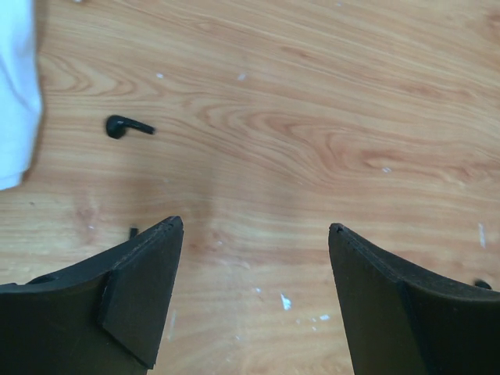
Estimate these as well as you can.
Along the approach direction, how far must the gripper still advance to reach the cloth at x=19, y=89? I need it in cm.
The cloth at x=19, y=89: 7.9 cm.

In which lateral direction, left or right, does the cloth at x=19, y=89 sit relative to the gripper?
For the cloth at x=19, y=89, it's left.

